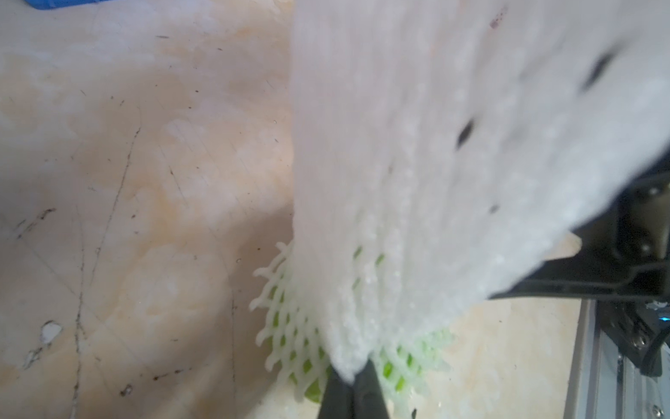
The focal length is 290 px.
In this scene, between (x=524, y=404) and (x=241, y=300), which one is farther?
(x=524, y=404)

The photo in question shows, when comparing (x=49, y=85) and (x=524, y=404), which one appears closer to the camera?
(x=49, y=85)

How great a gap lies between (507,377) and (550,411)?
0.042 meters

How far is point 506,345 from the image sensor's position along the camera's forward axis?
0.203 meters

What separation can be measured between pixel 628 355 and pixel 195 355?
1.169 ft

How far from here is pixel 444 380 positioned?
171 millimetres

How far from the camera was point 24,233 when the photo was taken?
0.413 feet

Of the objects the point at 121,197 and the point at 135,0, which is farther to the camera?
the point at 135,0

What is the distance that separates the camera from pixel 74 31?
17.2 centimetres

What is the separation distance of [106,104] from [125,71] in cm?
2.5

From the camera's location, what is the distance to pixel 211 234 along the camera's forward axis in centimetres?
15.4

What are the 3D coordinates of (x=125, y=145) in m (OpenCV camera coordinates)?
(-0.108, -0.031, 0.157)

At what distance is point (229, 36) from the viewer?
220mm

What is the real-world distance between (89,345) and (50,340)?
0.012 m

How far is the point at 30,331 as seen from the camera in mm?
114

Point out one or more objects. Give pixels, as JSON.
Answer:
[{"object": "foam net", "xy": [424, 138]}]

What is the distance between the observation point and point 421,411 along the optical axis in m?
0.157

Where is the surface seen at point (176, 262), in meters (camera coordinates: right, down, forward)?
(-0.075, 0.024, 0.142)
